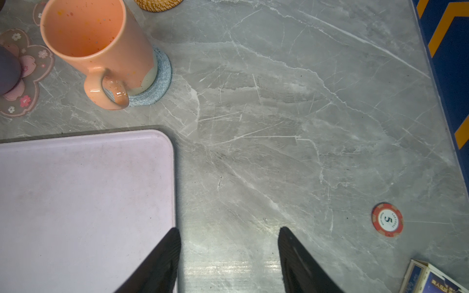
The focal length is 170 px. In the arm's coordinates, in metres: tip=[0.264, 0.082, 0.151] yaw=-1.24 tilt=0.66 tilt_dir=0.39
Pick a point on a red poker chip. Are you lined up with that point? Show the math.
Red poker chip: pixel (386, 216)
Going straight down, the gripper lands at: (231, 200)
Error right in the picture: about 0.209 m
Error up in the picture: about -0.020 m
Picture right, in the arm's axes = (cos(yaw), sin(yaw)) = (cos(-1.24), sin(-1.24)) = (0.325, -0.946)
Picture up, in the arm's axes = (-sin(yaw), cos(yaw)) = (0.946, 0.325)
Move = error right * picture right + error up * picture up = 0.209 * (0.325, -0.946) + (-0.020) * (0.946, 0.325) = (0.049, -0.204) m
Target = tip + move = (0.264, 0.082) + (0.049, -0.204) = (0.313, -0.122) m
Distance to move = sqrt(0.049^2 + (-0.204)^2) = 0.210 m
Lined up (within 0.02 m)? 0.210 >= 0.02, so no
